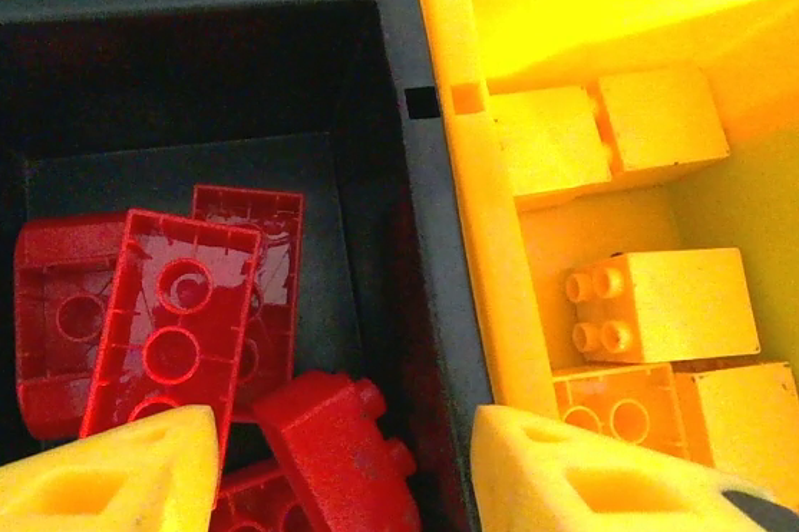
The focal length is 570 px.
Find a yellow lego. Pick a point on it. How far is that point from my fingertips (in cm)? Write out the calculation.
Where the fingertips would meet: at (345, 437), depth ≈ 9.3 cm
Yellow lego: at (653, 307), depth ≈ 16.2 cm
Ahead = object depth - fingertip depth = 16.2 - 9.3 = 6.9 cm
Right of the fingertips ≈ 9.0 cm
Down from the fingertips ≈ -1.1 cm
Distance = √(ahead² + right² + down²) = √(6.9² + 9.0² + (-1.1)²) = 11.4 cm
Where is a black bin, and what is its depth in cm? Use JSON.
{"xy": [50, 96], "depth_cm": 13.8}
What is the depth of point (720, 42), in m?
0.16
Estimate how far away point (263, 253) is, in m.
0.16
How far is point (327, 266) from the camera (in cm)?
18.2
